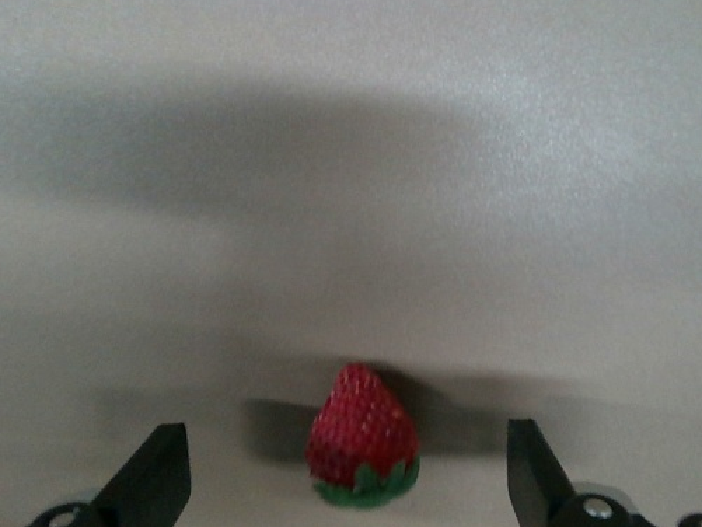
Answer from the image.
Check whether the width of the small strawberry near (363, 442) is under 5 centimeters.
Yes
